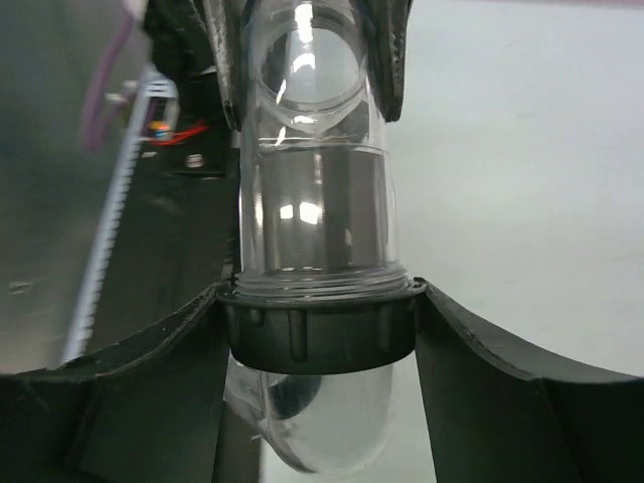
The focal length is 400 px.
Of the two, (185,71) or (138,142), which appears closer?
(185,71)

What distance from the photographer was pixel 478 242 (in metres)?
0.403

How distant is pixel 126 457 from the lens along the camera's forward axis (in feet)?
0.230

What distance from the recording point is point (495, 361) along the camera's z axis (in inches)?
3.00

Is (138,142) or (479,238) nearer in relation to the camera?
(479,238)

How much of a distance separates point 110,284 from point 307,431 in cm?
30.3

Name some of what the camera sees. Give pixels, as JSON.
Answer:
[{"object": "dark ribbed ring", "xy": [320, 332]}, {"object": "clear curved elbow", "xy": [312, 413]}]

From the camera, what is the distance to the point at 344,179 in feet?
0.384

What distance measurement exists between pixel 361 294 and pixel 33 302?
0.361 m

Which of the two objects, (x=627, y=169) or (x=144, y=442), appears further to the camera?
(x=627, y=169)

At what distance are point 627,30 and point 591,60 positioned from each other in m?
0.108

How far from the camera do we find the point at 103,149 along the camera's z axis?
1.436 ft

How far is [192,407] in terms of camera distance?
97 millimetres

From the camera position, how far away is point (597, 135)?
19.05 inches

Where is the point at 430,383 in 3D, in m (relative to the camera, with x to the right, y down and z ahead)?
(0.032, 0.043, 0.118)

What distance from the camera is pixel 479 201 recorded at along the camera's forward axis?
426 millimetres

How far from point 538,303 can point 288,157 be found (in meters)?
0.347

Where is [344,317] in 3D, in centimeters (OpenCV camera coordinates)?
(0.6, 2.2, 11.1)
